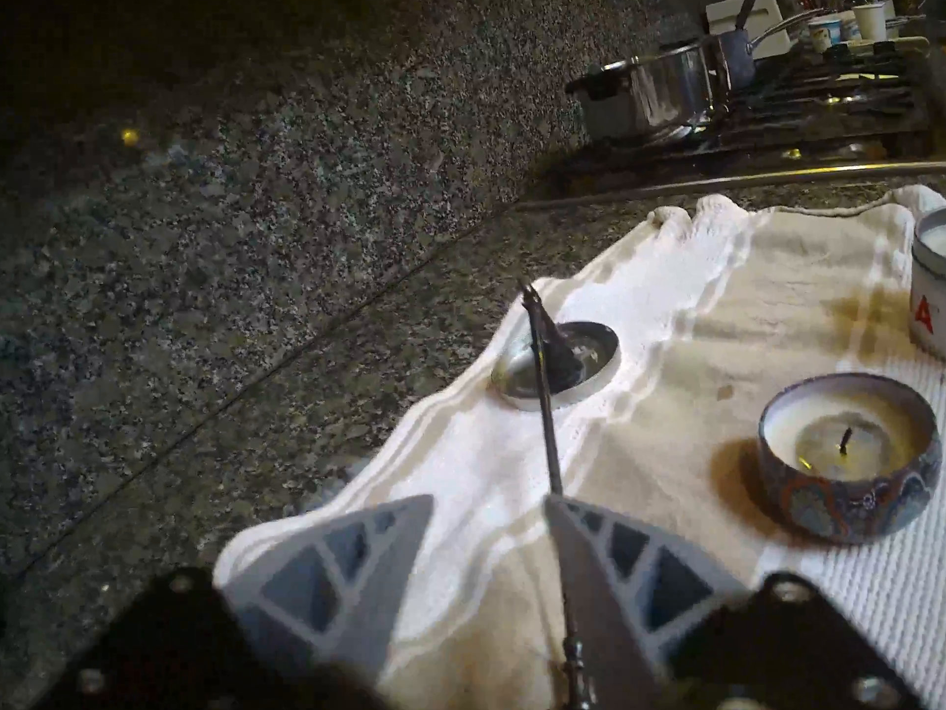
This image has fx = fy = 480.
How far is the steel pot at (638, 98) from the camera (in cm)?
60.1
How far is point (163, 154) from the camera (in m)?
0.399
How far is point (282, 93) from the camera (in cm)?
47.0
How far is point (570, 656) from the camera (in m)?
0.148
